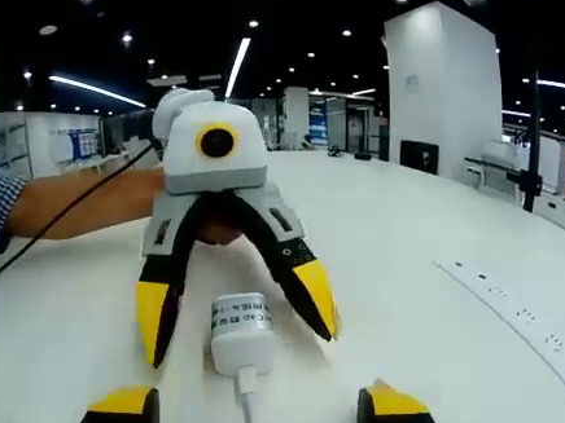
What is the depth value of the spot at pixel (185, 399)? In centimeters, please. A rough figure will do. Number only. 11
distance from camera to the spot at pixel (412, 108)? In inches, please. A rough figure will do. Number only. 101
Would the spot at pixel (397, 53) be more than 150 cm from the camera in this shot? Yes
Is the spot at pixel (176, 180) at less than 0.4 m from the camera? Yes
